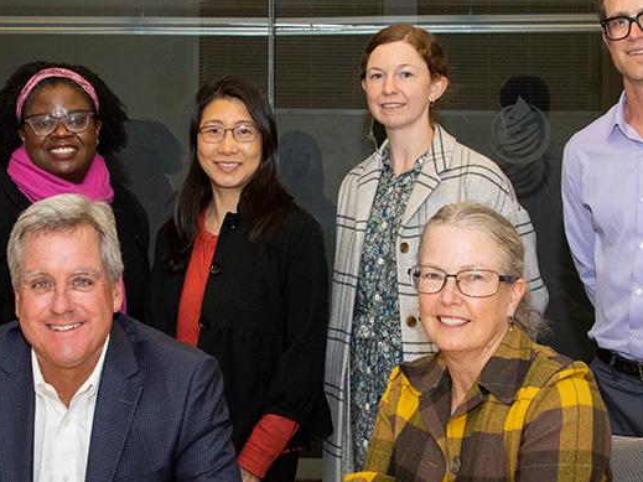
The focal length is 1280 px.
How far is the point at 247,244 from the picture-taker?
3.40m

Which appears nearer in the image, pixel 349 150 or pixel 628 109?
pixel 628 109

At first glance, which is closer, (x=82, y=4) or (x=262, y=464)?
(x=262, y=464)

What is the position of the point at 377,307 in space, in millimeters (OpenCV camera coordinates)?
(148, 179, 3415)

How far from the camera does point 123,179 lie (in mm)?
4839

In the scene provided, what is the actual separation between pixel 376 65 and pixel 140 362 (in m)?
1.33

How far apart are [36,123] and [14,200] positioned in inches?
9.1

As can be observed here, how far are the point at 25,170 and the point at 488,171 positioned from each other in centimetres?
127

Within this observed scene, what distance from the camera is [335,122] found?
492cm

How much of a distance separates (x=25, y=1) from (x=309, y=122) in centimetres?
121

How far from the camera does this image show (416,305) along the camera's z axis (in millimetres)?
3319

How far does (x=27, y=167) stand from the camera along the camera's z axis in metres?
3.55

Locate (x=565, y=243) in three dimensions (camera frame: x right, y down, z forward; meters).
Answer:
(0.93, 0.01, 4.96)

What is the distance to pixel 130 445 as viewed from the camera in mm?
2353

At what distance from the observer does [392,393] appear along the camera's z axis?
8.04 ft

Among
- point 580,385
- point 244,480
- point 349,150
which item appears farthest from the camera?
point 349,150

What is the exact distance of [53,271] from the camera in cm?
238

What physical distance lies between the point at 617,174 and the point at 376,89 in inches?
26.4

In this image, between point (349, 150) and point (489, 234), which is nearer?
point (489, 234)

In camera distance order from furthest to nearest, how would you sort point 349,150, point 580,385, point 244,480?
point 349,150 → point 244,480 → point 580,385

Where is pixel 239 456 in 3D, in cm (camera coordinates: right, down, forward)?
(-21, 55, 323)

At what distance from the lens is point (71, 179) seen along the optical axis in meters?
3.57

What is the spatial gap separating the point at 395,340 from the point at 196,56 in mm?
2008
